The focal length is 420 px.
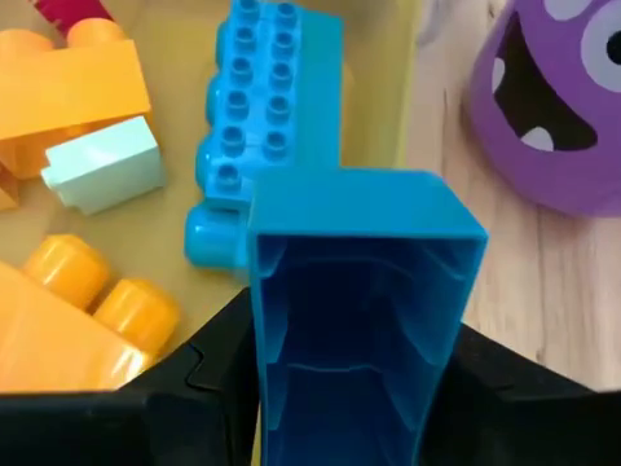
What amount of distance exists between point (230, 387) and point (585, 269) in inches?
8.50

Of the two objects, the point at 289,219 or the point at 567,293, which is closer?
the point at 289,219

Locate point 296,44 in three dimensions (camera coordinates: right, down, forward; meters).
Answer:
(-0.006, -0.077, 0.171)

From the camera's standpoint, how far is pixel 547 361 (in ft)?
0.646

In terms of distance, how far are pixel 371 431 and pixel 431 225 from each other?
5.5 cm

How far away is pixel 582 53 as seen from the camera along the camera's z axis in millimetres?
148

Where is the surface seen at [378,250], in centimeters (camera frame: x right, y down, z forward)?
(1.3, 0.3, 8.4)

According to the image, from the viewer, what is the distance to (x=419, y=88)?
0.778 ft

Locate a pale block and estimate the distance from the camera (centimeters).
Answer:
[105, 163], 15.2 centimeters

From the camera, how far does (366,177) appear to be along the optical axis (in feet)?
0.260

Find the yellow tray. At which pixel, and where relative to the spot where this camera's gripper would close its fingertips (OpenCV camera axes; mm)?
(371, 123), offset (27, -76, 107)

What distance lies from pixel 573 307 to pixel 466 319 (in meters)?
0.058

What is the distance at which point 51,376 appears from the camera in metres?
0.125

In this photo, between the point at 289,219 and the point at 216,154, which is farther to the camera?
the point at 216,154

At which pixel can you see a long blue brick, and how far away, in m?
(260, 110), 0.159 m

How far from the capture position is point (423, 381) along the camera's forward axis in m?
0.079

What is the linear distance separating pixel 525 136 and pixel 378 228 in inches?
6.07

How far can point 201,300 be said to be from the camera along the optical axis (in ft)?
0.572

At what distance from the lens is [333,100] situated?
178 millimetres

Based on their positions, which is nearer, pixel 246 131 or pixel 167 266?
pixel 246 131
